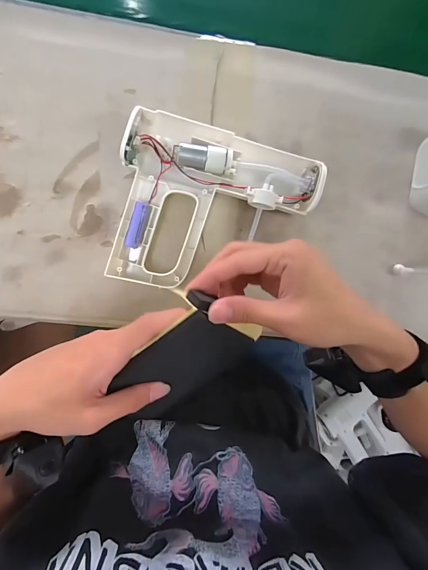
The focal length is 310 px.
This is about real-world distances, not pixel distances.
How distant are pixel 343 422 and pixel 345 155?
0.592 m

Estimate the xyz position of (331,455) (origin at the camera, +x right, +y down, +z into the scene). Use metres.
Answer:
(0.304, 0.441, 0.796)

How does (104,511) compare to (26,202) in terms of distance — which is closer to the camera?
(104,511)

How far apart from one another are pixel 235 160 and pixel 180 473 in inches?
14.43

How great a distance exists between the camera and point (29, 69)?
0.335 m

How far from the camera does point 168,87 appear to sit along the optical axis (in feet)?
1.149

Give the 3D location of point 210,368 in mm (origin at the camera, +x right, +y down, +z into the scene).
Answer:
(-5, 128, 471)

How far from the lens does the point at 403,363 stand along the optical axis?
0.249 meters

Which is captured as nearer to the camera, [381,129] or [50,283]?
[50,283]

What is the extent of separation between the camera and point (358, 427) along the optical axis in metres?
0.787

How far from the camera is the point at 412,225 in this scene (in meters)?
0.393

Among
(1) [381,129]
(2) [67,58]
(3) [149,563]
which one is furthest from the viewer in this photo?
(1) [381,129]

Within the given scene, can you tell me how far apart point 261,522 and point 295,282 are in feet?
0.909

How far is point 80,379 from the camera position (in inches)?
8.65

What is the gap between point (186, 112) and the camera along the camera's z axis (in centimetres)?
35.4

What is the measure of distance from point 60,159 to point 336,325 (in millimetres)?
332

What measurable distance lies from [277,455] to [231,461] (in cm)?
8.0

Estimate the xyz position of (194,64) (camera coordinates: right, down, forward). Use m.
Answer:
(-0.022, -0.252, 0.351)

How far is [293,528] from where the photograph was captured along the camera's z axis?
1.058 ft

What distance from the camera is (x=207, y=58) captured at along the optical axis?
0.351m

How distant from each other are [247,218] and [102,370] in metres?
0.238

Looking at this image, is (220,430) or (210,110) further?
(220,430)

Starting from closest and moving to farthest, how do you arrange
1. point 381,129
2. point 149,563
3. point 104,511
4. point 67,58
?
point 149,563, point 104,511, point 67,58, point 381,129
